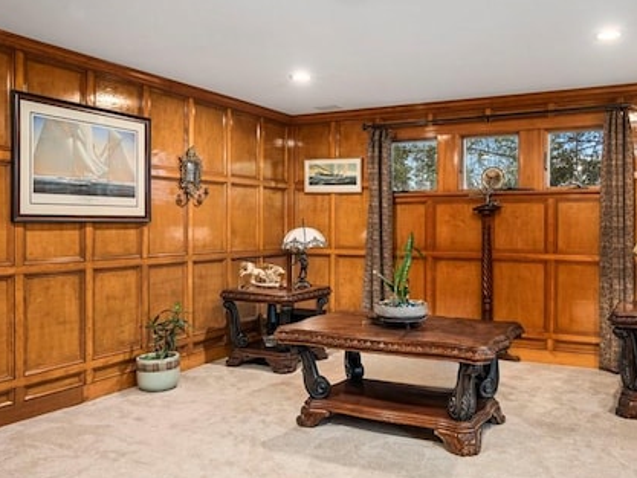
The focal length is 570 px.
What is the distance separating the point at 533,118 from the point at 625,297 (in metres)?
1.86

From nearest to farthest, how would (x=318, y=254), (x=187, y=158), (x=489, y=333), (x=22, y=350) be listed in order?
(x=489, y=333) → (x=22, y=350) → (x=187, y=158) → (x=318, y=254)

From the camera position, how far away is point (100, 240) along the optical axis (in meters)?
4.58

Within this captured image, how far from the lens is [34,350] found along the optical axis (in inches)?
163

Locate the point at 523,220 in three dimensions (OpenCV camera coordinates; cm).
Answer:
(199, -18, 537)

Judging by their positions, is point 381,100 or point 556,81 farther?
point 381,100

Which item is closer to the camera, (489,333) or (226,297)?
(489,333)

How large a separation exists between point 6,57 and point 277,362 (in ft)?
10.1

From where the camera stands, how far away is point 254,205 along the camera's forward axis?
6166mm

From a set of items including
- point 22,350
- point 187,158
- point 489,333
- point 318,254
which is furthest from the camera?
point 318,254

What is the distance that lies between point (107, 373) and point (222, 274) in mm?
1442

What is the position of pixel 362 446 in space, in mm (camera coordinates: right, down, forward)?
(267, 1209, 3386)

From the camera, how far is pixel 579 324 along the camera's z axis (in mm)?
5115

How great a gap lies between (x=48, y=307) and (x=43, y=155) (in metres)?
1.06

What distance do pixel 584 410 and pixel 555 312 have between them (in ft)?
4.96

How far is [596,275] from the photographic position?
198 inches

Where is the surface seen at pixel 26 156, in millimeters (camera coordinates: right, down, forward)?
(-1931, -559, 4049)

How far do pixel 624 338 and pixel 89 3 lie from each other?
12.9 feet

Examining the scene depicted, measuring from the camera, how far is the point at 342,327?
3.75m

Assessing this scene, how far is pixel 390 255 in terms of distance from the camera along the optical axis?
5.99 meters

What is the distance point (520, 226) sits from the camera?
539 centimetres

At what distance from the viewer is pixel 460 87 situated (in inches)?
202

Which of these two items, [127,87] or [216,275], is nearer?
[127,87]
